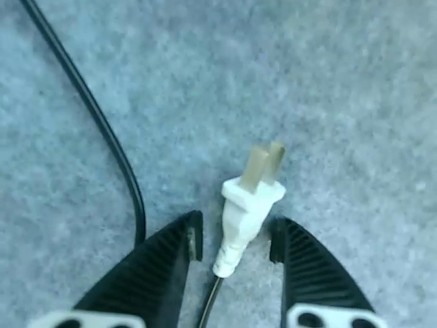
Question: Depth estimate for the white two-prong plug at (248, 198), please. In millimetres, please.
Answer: 99 millimetres

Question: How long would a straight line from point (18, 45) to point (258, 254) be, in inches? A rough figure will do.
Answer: 4 inches

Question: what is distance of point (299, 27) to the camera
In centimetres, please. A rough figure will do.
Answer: 10 centimetres

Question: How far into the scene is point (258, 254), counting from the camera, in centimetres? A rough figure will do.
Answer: 12 centimetres

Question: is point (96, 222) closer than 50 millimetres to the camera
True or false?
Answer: False

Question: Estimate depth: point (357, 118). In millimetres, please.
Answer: 109 millimetres

